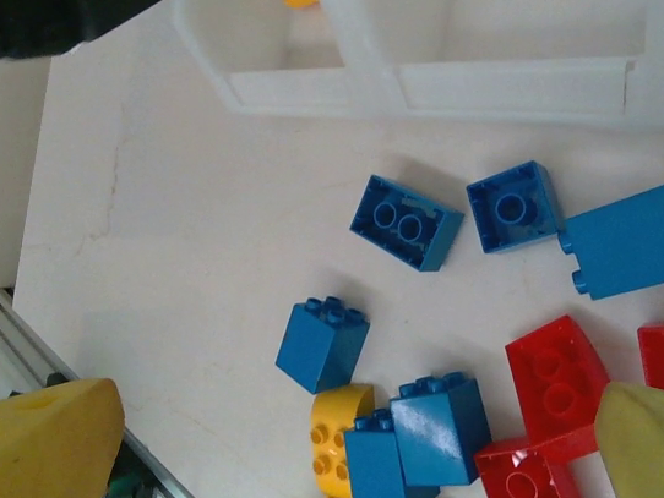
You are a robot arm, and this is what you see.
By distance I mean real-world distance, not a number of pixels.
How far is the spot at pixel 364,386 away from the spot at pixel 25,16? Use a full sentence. Measured in 3D, the distance from the spot at pixel 364,386 to the spot at pixel 25,16 is 0.221 m.
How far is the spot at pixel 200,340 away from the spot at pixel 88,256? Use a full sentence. Measured in 3D, the distance from the spot at pixel 200,340 to the spot at pixel 88,256 is 0.198 m.
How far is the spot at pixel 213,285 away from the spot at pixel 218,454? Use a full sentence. Measured in 3D, the distance from the spot at pixel 213,285 to the spot at pixel 218,454 is 0.121 m.
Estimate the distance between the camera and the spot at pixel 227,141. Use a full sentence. The depth of the spot at pixel 227,141 is 0.355 m.
